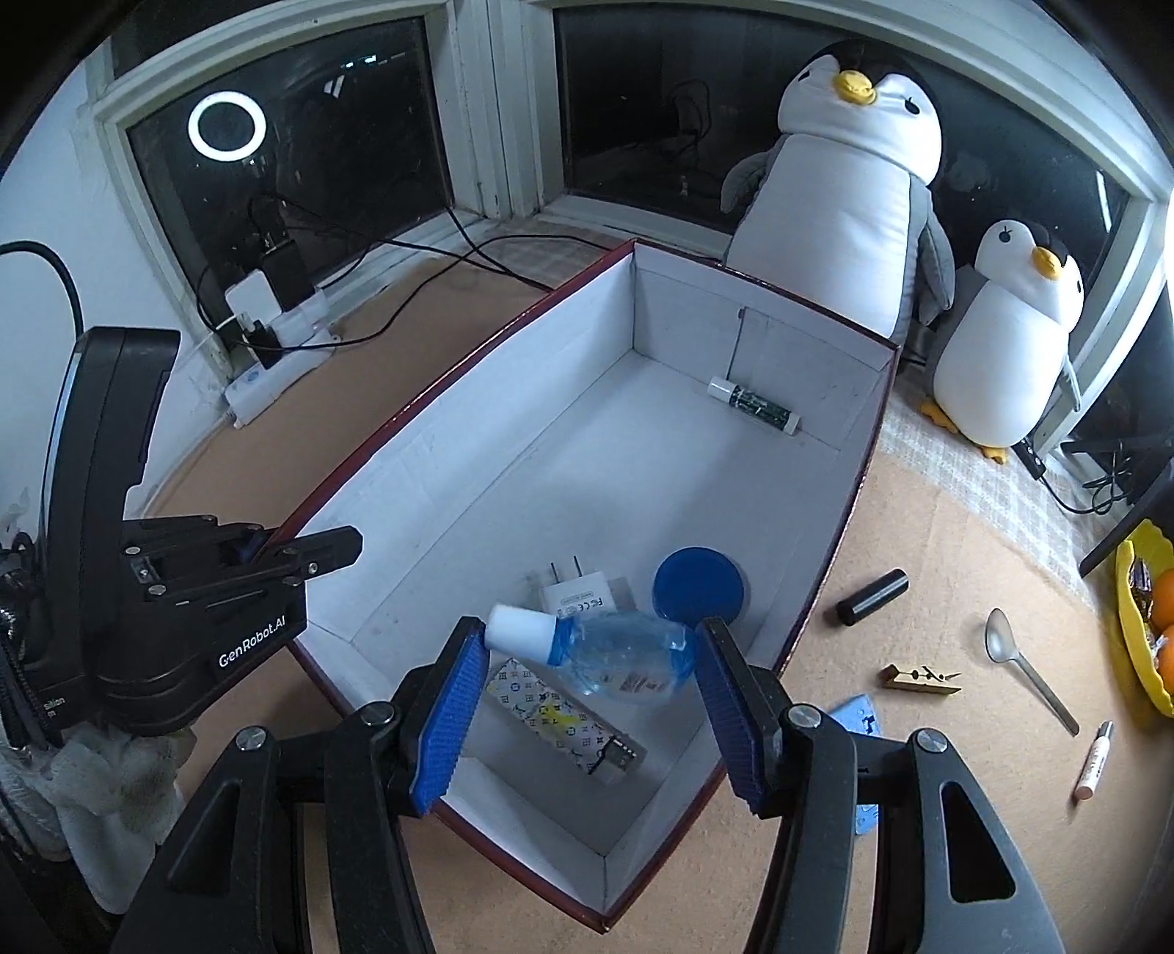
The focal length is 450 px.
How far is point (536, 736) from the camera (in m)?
0.210
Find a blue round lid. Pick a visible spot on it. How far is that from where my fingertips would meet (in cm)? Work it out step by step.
Where the fingertips would meet: at (593, 634), depth ≈ 12.9 cm
Blue round lid: at (701, 583), depth ≈ 23.9 cm
Forward = object depth - fingertip depth = 23.9 - 12.9 = 11.0 cm
Right of the fingertips ≈ 6.0 cm
Down from the fingertips ≈ 0.3 cm
Distance = √(forward² + right² + down²) = √(11.0² + 6.0² + 0.3²) = 12.5 cm
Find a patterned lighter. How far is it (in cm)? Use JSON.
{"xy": [566, 723], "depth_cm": 20.4}
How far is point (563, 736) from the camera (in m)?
0.201
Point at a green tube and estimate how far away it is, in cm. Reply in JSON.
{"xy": [756, 406], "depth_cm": 30.6}
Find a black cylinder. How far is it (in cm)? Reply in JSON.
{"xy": [874, 596], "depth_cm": 22.8}
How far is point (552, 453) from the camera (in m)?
0.303
